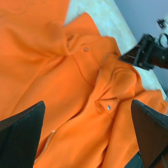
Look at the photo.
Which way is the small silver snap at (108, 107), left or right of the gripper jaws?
Right
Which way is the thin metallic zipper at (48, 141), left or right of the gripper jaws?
Left
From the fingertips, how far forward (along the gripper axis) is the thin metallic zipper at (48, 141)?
About 49 mm
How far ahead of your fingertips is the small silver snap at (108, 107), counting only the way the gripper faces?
About 177 mm
